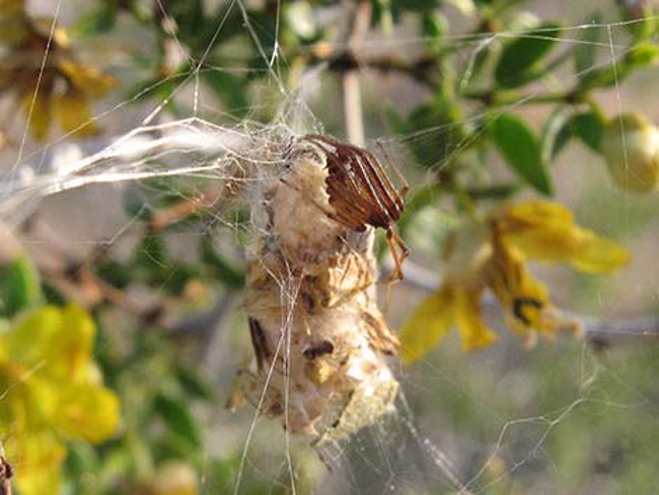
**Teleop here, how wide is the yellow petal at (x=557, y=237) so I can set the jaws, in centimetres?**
0.5 centimetres.

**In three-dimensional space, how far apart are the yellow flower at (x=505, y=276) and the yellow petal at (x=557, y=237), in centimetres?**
0.7 centimetres.

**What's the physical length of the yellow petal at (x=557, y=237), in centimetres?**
1.4 centimetres.

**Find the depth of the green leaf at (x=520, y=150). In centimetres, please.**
15.1 centimetres.

